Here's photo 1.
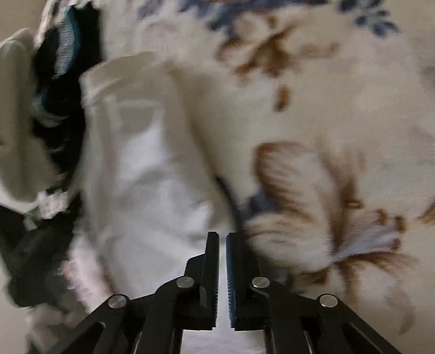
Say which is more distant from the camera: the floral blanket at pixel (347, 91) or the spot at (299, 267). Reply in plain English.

Given the floral blanket at pixel (347, 91) and the spot at (299, 267), the farther one from the lens is the spot at (299, 267).

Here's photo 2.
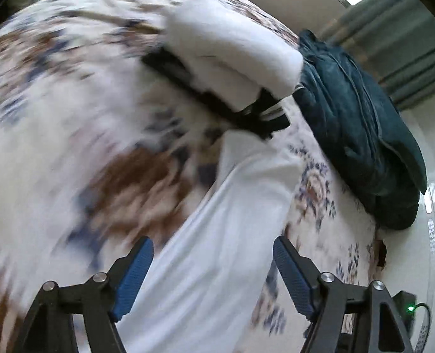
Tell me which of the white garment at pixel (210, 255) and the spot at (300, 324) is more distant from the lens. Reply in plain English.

Between the white garment at pixel (210, 255) and the spot at (300, 324), the one lying at greater depth is the spot at (300, 324).

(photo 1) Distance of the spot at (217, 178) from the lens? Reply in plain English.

Looking through the camera, the spot at (217, 178) is about 161 millimetres away.

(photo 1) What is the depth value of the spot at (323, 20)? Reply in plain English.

The z-distance from the camera to the spot at (323, 20) is 94 millimetres.

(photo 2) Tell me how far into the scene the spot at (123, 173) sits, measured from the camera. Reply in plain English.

The camera's distance to the spot at (123, 173) comes out to 236 millimetres.

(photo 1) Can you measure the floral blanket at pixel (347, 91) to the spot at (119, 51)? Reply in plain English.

Going straight from the floral blanket at pixel (347, 91) to the spot at (119, 51) covers 242 millimetres.

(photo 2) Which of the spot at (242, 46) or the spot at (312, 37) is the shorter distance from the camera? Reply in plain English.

Of the spot at (312, 37) and the spot at (242, 46), the one nearer the lens is the spot at (242, 46).

